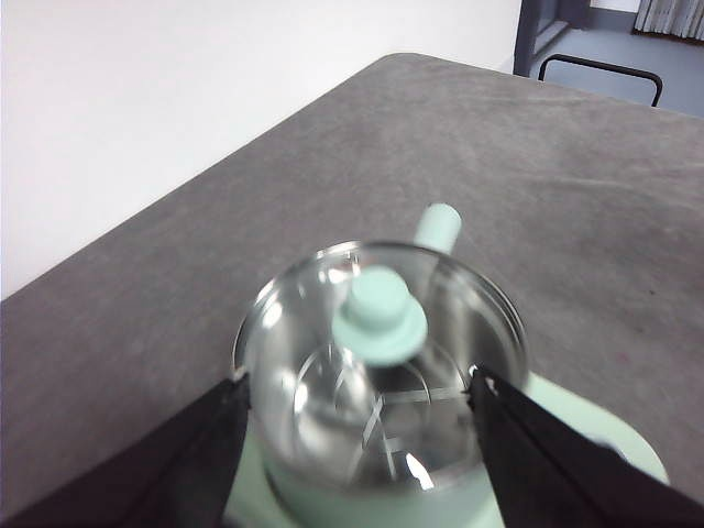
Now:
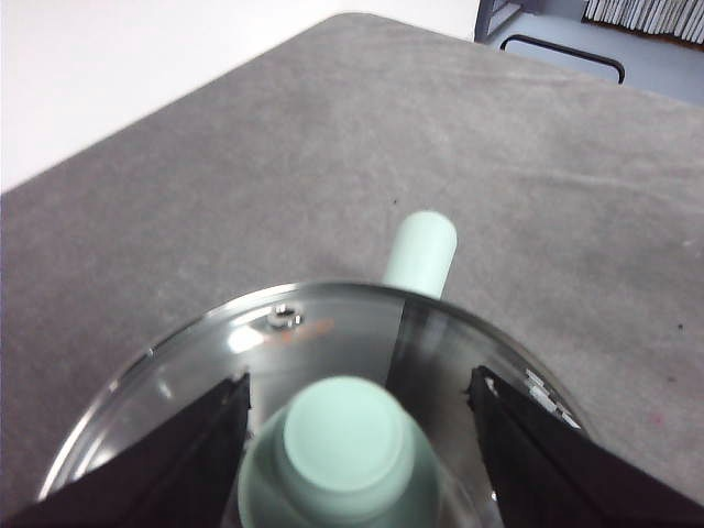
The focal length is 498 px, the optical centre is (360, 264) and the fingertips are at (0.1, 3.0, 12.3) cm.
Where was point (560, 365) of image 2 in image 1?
[551, 320]
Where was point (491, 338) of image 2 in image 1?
[471, 272]
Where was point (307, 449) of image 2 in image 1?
[362, 290]
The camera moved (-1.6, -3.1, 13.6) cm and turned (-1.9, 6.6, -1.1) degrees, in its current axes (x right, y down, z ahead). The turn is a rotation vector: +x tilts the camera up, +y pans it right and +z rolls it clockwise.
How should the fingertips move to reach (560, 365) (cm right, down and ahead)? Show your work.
In image 1: (551, 320)
Lens distortion: small
Without the rotation = (551, 320) rotated by (1.9, -6.6, 1.1) degrees = (486, 305)
Shift in x = 486 − 560 = -74 px
Pixels from centre = 486 − 360 = 126 px
Depth = (focal length × move right − pixels from centre × move ahead) ÷ shift = (498 × (-1.6) − 126 × 13.6) ÷ (-74) = (-796.8 − 1713.6) ÷ (-74) = -2510.4 ÷ (-74) = 33.9 cm
Right of the camera = (x − centre x) × depth ÷ focal length = (560 − 360) × 33.9 ÷ 498 = 13.6 cm
Down from the camera = (y − centre y) × depth ÷ focal length = (365 − 264) × 33.9 ÷ 498 = 6.9 cm
From the fingertips = (right, down, depth) − fingertips = (13.6, 6.9, 33.9) − (0.1, 3.0, 12.3) = (13.5, 3.9, 21.6) cm
Is that point where the fingertips would close? no
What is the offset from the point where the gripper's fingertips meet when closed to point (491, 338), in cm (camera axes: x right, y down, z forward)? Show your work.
In image 1: (471, 272)
Lens distortion: small
Without the rotation = (471, 272) rotated by (1.9, -6.6, 1.1) degrees = (412, 257)
Shift in y = 257 − 338 = -81 px
Pixels from centre = 257 − 264 = -7 px
Depth = (focal length × move down − pixels from centre × move ahead) ÷ shift = (498 × (-3.1) − (-7) × 13.6) ÷ (-81) = (-1543.8 − (-95.2)) ÷ (-81) = -1448.6 ÷ (-81) = 17.9 cm
Right of the camera = (x − centre x) × depth ÷ focal length = (491 − 360) × 17.9 ÷ 498 = 4.7 cm
Down from the camera = (y − centre y) × depth ÷ focal length = (338 − 264) × 17.9 ÷ 498 = 2.7 cm
From the fingertips = (right, down, depth) − fingertips = (4.7, 2.7, 17.9) − (0.1, 3.0, 12.3) = (4.6, -0.3, 5.6) cm
Is that point where the fingertips would close? no
